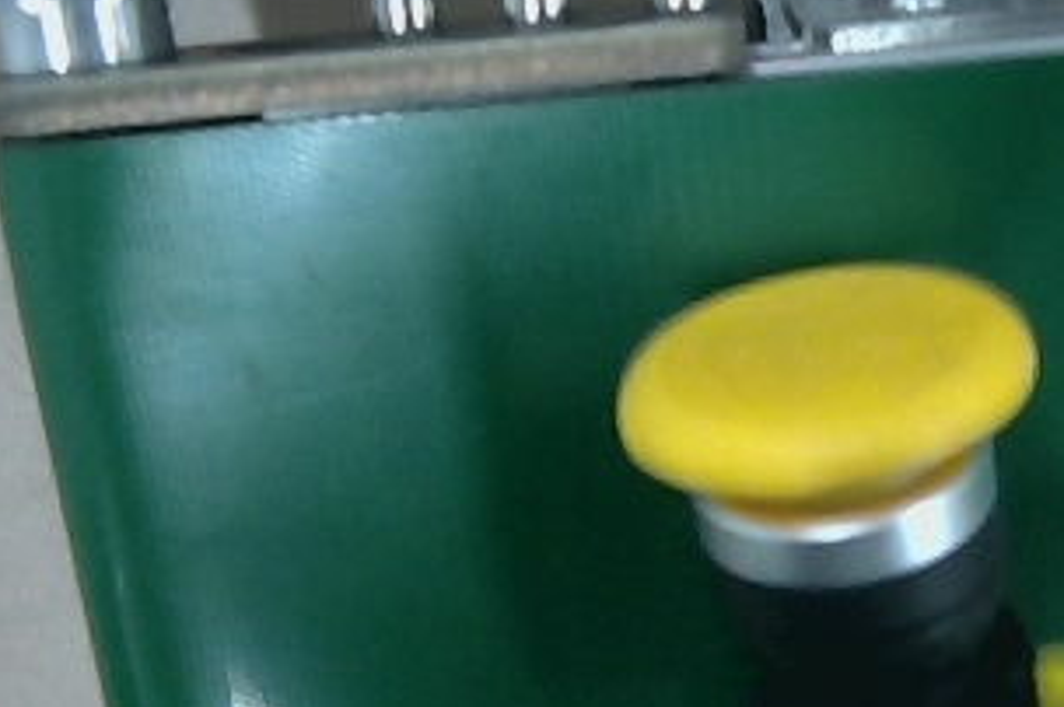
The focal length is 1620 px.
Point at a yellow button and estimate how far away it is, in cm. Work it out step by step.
Pixel: (803, 393)
Opposite edges: (621, 421), (1033, 358)
Size in pixels = sqrt((1033 - 621)**2 + (421 - 358)**2) = 417 px
Actual size ~ 4.2 cm
Depth = focal length * actual size / size in pixels = 1620 * 4.2 / 417 = 16.3 cm
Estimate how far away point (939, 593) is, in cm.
16.4
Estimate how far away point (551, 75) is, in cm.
16.4
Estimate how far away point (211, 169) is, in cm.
16.3
